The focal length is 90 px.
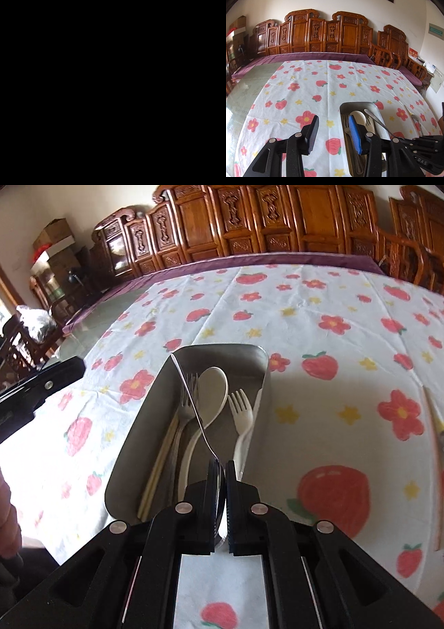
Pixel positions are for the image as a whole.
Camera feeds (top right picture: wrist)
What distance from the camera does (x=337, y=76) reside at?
472mm

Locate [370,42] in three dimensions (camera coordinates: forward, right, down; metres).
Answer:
(1.149, 0.519, -0.698)

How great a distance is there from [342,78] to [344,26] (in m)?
1.013

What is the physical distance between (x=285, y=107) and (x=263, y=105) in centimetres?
10.8

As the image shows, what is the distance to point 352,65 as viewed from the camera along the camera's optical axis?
61.3 centimetres

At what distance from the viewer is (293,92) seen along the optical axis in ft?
1.137

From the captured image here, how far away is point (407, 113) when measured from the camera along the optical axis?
30.9 cm

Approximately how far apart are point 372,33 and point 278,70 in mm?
1311

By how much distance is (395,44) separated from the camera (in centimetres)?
114.7

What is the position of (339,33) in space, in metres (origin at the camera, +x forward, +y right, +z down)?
(1.087, 0.064, -0.768)

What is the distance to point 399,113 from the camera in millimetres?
308

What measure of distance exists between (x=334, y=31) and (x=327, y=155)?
4.309ft

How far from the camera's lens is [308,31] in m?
1.039

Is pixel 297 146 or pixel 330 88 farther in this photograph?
pixel 330 88

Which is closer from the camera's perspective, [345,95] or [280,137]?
[280,137]

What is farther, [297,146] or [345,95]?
[345,95]

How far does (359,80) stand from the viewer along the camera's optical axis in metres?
0.463
